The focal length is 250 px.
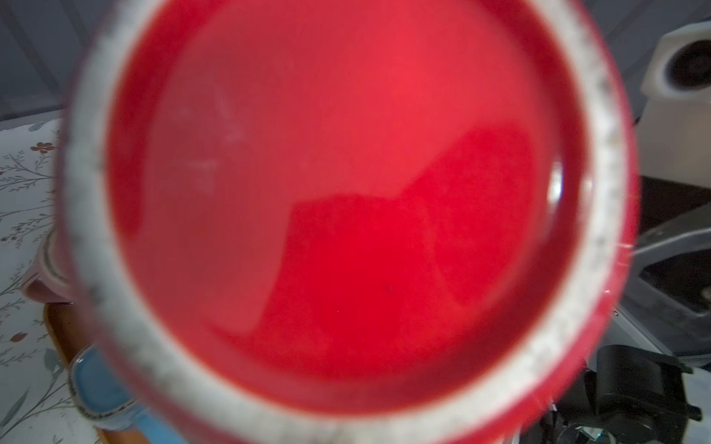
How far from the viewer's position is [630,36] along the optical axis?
1.320ft

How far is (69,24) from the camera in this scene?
316mm

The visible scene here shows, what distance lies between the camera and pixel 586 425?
321mm

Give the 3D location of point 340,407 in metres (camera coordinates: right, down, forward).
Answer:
(-0.004, 0.047, 0.067)

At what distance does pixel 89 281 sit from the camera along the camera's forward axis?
65 millimetres

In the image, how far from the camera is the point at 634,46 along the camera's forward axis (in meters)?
0.41

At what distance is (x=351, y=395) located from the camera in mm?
71

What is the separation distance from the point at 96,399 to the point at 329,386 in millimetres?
201

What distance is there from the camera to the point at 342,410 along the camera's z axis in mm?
66

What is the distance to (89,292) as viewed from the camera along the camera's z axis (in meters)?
0.07

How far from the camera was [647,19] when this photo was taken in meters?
0.39

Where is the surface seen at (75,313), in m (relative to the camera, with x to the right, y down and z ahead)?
(-0.282, 0.085, 0.250)

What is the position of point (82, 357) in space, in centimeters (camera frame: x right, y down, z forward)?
(-18.0, 8.3, 16.4)
